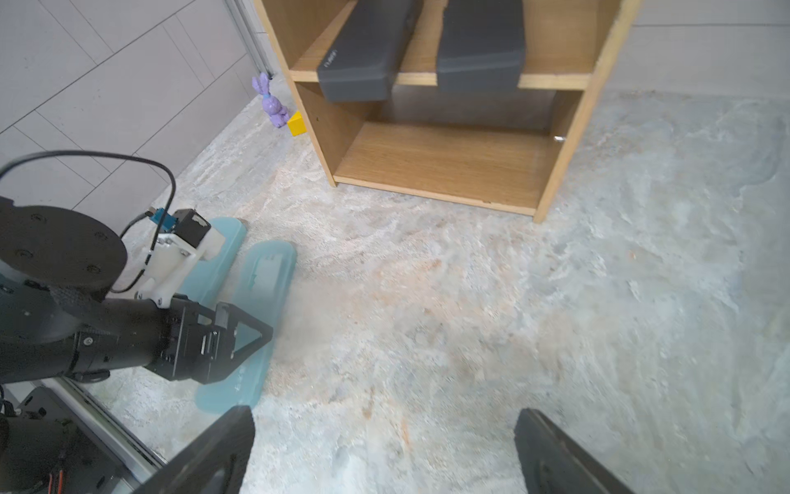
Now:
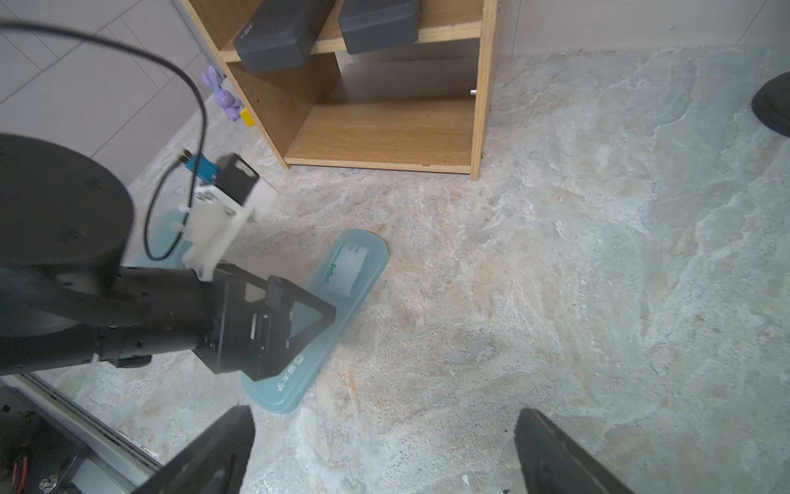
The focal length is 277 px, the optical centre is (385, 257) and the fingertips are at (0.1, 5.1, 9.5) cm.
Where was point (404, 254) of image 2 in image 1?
[461, 297]
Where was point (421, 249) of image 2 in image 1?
[479, 293]
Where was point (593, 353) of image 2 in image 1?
[677, 439]
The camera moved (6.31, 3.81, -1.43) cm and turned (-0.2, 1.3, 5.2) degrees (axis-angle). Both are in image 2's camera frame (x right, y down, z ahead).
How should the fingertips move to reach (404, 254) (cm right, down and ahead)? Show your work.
In image 1: (461, 297)
Lens distortion: small
Corrected for the turn = (461, 297) rotated by (0.2, -1.3, -5.2) degrees = (457, 289)
Parallax in x = 457 - 404 = 53 px
Pixels from centre = 457 - 385 = 72 px
Depth = (focal length · move right - pixels from centre · move ahead) / parallax = (277 · 6.31 - 72 · (-1.43)) / 53 = (1747.87 - (-102.96)) / 53 = 1850.83 / 53 = 34.9 cm
Right of the camera = (x - centre x) · depth / focal length = (404 - 385) · 34.9 / 277 = 2.4 cm
Down from the camera = (y - centre y) · depth / focal length = (254 - 257) · 34.9 / 277 = -0.4 cm
From the fingertips = (right, down, depth) - fingertips = (2.4, -0.4, 34.9) - (0.1, 5.1, 9.5) = (2.3, -5.5, 25.4) cm
Is that point where the fingertips would close? no
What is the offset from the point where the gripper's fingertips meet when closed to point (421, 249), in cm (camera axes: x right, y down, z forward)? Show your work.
In image 1: (479, 293)
Lens distortion: small
Corrected for the turn = (479, 293) rotated by (0.2, -1.3, -5.2) degrees = (475, 283)
Parallax in x = 475 - 421 = 54 px
Pixels from centre = 475 - 385 = 90 px
Depth = (focal length · move right - pixels from centre · move ahead) / parallax = (277 · 6.31 - 90 · (-1.43)) / 54 = (1747.87 - (-128.7)) / 54 = 1876.57 / 54 = 34.8 cm
Right of the camera = (x - centre x) · depth / focal length = (421 - 385) · 34.8 / 277 = 4.5 cm
Down from the camera = (y - centre y) · depth / focal length = (249 - 257) · 34.8 / 277 = -1.0 cm
From the fingertips = (right, down, depth) - fingertips = (4.5, -1.0, 34.8) - (0.1, 5.1, 9.5) = (4.4, -6.1, 25.3) cm
Is that point where the fingertips would close? no
